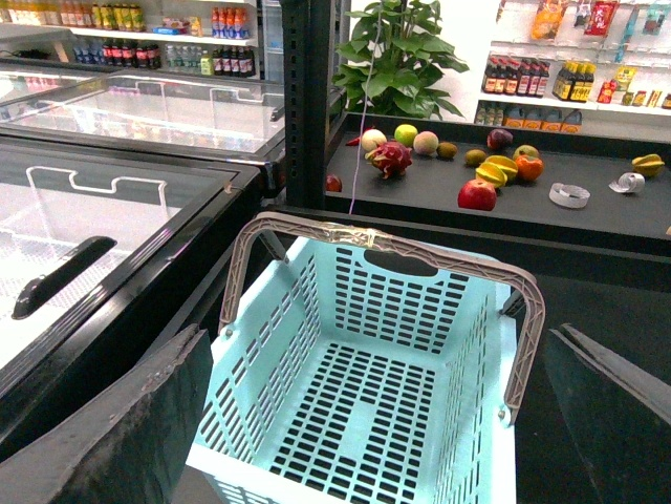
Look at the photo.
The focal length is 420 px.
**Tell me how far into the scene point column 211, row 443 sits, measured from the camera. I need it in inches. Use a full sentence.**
Along the camera's viewing axis, point column 211, row 443 is 16.2 in out.

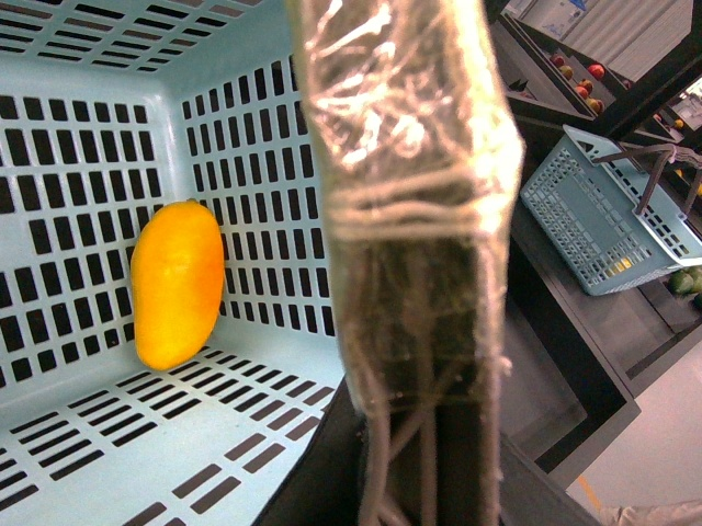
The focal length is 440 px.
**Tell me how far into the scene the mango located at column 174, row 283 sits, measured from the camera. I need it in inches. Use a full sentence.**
Along the camera's viewing axis, the mango located at column 174, row 283 is 11.4 in out.

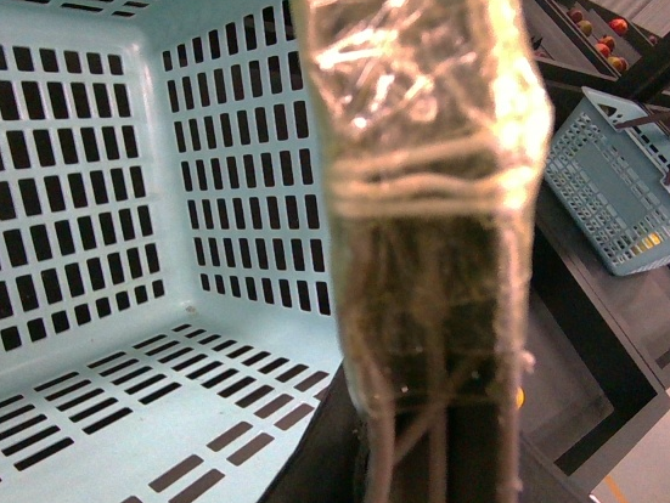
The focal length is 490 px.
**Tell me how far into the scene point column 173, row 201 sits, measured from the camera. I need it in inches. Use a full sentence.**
Along the camera's viewing axis, point column 173, row 201 is 12.9 in out.

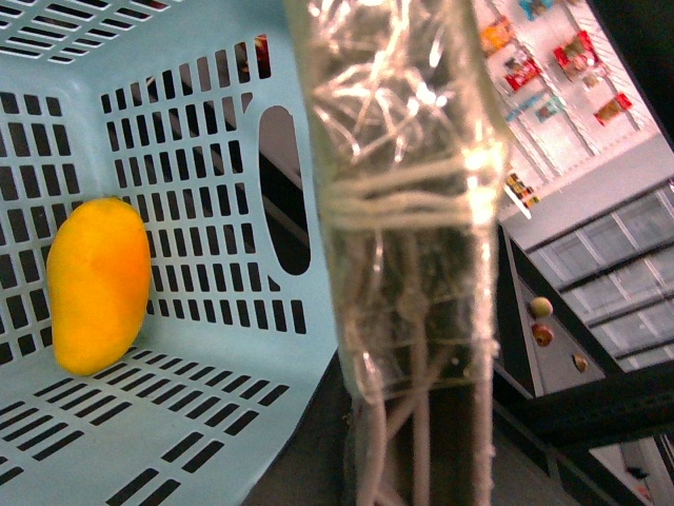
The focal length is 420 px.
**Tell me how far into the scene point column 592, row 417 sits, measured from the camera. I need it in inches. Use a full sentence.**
Along the camera's viewing axis, point column 592, row 417 is 32.4 in out.

